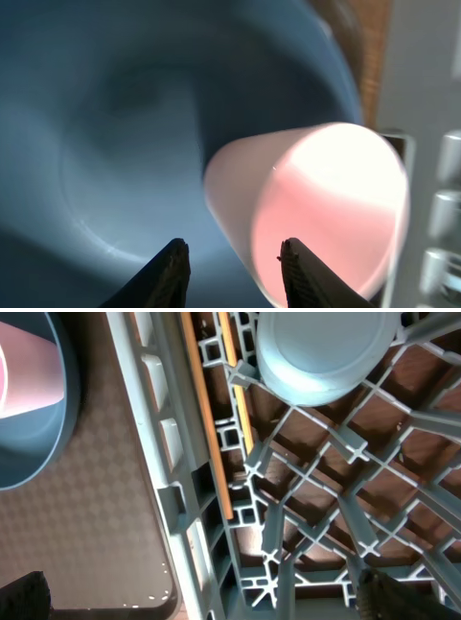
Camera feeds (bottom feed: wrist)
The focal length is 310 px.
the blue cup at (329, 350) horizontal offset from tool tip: right by 5.6 centimetres
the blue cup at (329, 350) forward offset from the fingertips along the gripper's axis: 7.2 centimetres
